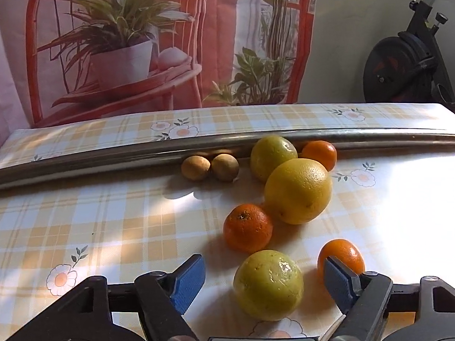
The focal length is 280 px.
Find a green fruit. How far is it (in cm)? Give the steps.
Pixel: (271, 151)
Opposite edges: (251, 169), (288, 140)
Apparent span = √((288 - 251)² + (169 - 140)²) = 47 px
Real span ≈ 4.5 cm
Distance from the camera = focal length · real span / apparent span = 280 · 4.5 / 47 = 26.8 cm
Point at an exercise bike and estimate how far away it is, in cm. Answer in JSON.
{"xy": [404, 68], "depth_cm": 105.0}
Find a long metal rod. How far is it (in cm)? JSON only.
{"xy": [147, 154], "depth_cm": 26.9}
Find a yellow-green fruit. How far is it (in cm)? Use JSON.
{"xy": [267, 281], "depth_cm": 16.2}
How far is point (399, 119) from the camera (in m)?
0.45
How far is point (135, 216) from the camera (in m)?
0.24
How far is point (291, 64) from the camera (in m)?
0.90
